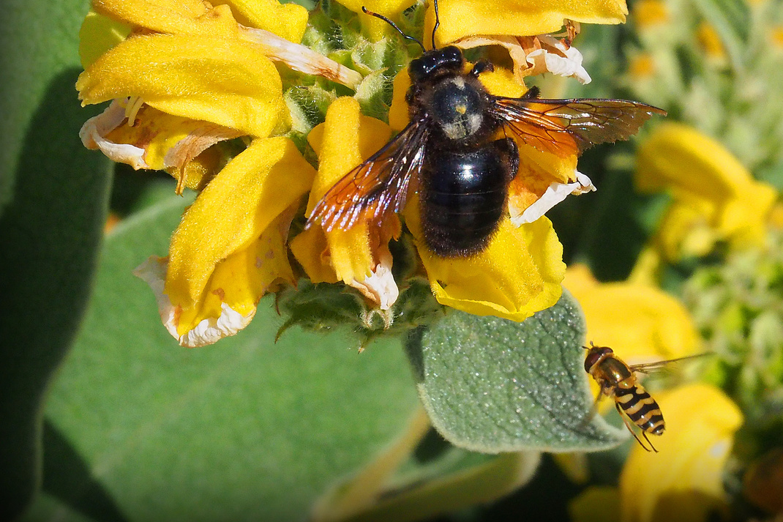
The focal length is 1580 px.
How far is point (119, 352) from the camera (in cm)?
23.3
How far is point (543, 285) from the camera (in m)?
0.168
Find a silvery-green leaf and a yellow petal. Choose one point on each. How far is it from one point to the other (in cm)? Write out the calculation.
Silvery-green leaf: pixel (510, 383), depth ~ 18.5 cm
Yellow petal: pixel (192, 81), depth ~ 16.3 cm
Gap across the image ~ 4.7 cm
Depth gap = 18.5 - 16.3 = 2.2 cm
Distance = sqrt(gap across the image**2 + depth gap**2) = sqrt(4.7**2 + 2.2**2) = 5.2 cm
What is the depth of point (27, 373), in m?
0.205
